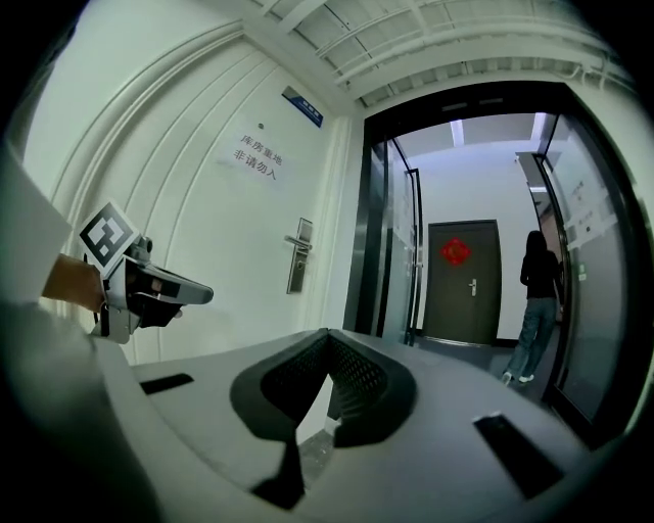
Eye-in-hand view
Tell me the distance from the viewpoint to the spot at pixel 219,277. Use mm. Leave out the unit. 406
The spot at pixel 262,198 and the spot at pixel 195,285: which is further from the camera? spot at pixel 262,198
Tell me the distance from the camera to the spot at pixel 403,210. Use mm. Leave out the unit. 1117
Please tell me the depth of the spot at pixel 378,297 as seen from the camera. Use mm. Leave out the unit. 853
